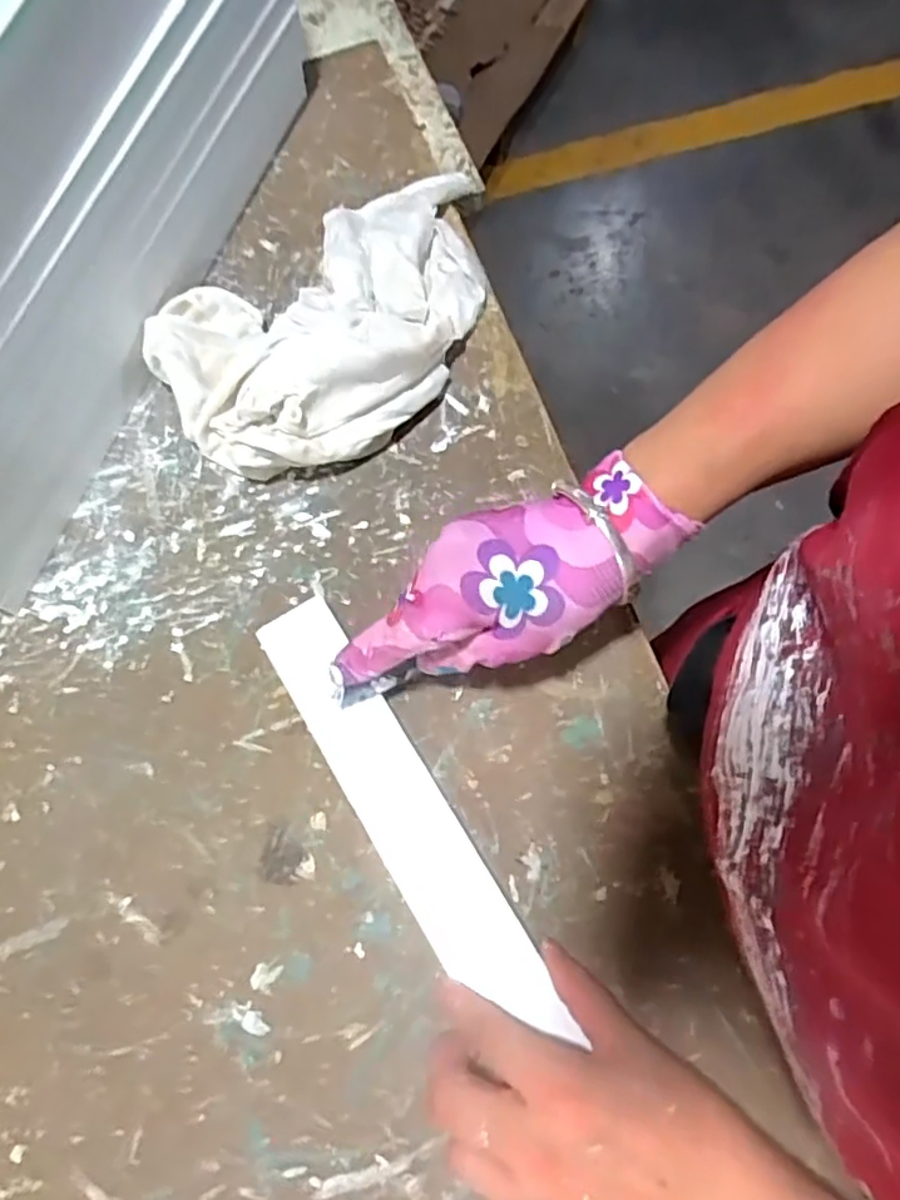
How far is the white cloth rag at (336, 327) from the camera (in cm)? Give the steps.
Edge pixels: (144, 363), (470, 180)
Real size ~ 23.1 cm
Size in pixels = sqrt((470 - 144)**2 + (363 - 180)**2) = 374 px
Focal length ~ 730 px
Depth = focal length * real size / size in pixels = 730 * 23.1 / 374 = 45.1 cm
